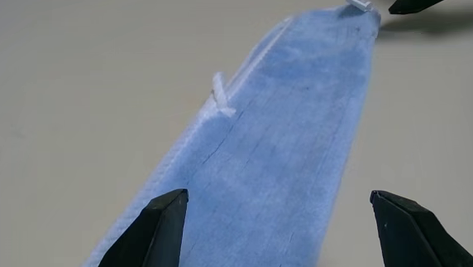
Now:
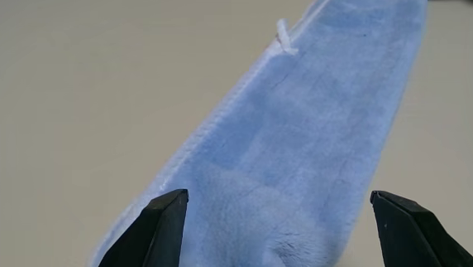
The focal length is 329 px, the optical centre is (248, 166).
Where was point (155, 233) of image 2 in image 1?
on the gripper
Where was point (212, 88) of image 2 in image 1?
[135, 163]
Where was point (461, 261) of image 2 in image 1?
on the gripper
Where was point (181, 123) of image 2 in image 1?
[94, 212]
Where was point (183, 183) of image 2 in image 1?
out of view
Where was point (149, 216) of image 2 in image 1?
on the gripper
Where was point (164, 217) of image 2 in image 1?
on the gripper
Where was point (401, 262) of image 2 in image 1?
on the gripper
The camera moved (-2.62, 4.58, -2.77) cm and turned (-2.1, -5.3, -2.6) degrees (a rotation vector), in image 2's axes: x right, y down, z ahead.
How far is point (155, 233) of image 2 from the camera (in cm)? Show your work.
Match in image 1: it moves with the camera, so can't triangulate
Depth by eye ~ 8.6 cm
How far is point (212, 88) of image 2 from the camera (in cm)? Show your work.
Match in image 1: (135, 163)
Lens distortion: small
With the camera's turn undone = (135, 163) rotated by (2.1, 5.3, 2.6) degrees = (168, 147)
Parallax in y = 147 - 88 = 59 px
Pixels from centre = 147 - 166 = -19 px
Depth = (focal length * move down - pixels from centre * move ahead) / parallax = (329 * 4.58 - (-19) * (-2.77)) / 59 = (1506.82 - 52.63) / 59 = 1454.19 / 59 = 24.6 cm
